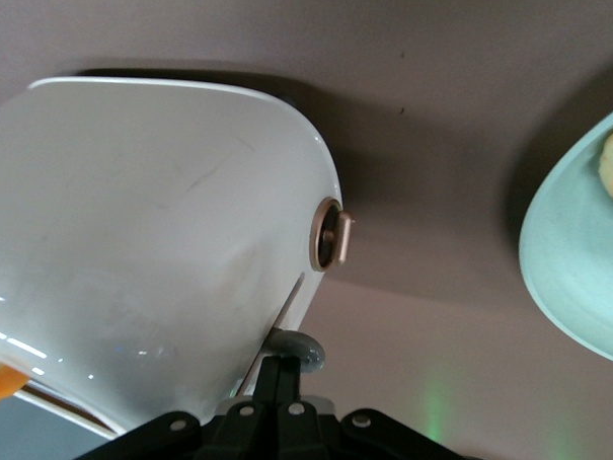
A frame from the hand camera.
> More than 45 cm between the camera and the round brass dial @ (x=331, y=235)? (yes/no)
No.
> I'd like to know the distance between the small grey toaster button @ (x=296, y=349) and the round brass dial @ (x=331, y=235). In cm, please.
About 6.6 cm.
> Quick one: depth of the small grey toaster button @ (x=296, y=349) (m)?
About 0.157 m.
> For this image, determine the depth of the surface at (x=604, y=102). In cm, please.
About 15.3 cm.
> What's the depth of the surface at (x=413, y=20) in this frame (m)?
About 0.160 m.
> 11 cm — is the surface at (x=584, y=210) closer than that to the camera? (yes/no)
No.
